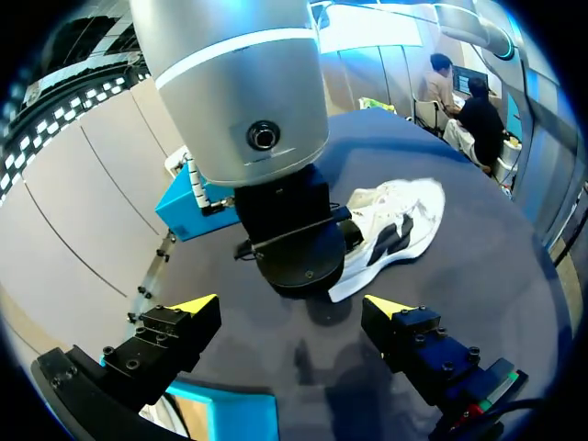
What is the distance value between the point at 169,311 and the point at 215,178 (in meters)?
0.075

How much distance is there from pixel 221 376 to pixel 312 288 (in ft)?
0.898

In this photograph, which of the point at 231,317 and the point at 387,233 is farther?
the point at 231,317

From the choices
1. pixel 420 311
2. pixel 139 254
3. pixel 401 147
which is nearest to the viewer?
pixel 420 311

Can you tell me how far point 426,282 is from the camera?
250mm

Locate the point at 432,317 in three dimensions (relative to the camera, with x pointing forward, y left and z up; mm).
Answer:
(63, -62, -41)

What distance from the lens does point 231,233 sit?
488mm

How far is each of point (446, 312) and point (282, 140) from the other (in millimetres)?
317

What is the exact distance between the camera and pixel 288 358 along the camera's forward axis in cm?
24.3

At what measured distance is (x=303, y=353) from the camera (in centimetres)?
24.4

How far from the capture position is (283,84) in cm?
7.2

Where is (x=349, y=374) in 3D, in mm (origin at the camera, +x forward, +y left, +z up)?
(201, -79, -205)

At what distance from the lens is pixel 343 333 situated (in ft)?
0.811

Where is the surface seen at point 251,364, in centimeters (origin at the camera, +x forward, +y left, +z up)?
(24.9, 6.6, -22.3)

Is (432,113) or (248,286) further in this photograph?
(432,113)

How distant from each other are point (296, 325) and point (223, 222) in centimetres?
34.0

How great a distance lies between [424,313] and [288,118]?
11.3 cm

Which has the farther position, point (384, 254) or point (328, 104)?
point (328, 104)

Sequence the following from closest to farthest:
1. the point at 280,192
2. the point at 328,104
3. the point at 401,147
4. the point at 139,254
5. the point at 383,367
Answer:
the point at 280,192
the point at 383,367
the point at 401,147
the point at 139,254
the point at 328,104

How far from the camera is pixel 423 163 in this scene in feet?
1.448

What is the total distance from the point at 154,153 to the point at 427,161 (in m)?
2.592

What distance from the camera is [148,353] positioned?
1.69 inches

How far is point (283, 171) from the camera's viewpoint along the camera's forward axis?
101 millimetres
